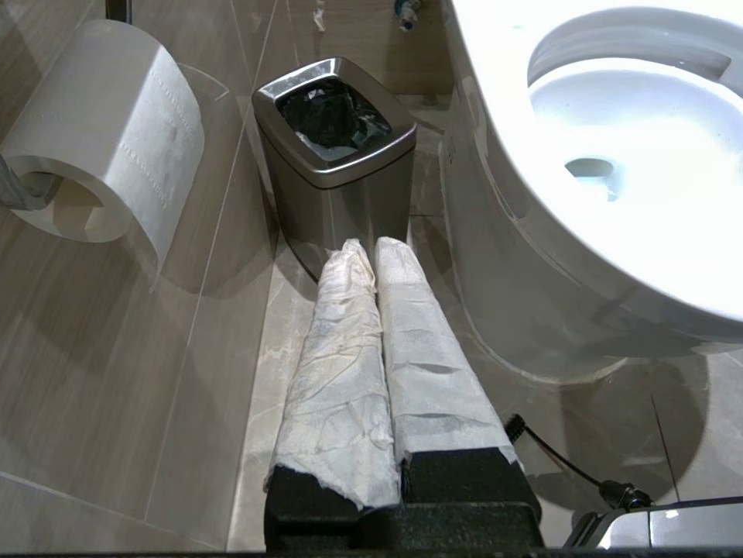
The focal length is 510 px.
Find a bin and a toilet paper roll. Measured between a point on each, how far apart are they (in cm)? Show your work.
Bin: at (340, 183), depth ≈ 66.6 cm
Toilet paper roll: at (107, 132), depth ≈ 23.8 cm
Difference across the image ≈ 14.0 cm
Depth difference = 66.6 - 23.8 = 42.8 cm
Distance = sqrt(difference across the image^2 + depth difference^2) = sqrt(14.0^2 + 42.8^2) = 45.0 cm
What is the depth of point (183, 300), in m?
0.545
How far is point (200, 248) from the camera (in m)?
0.587
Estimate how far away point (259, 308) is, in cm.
83.9
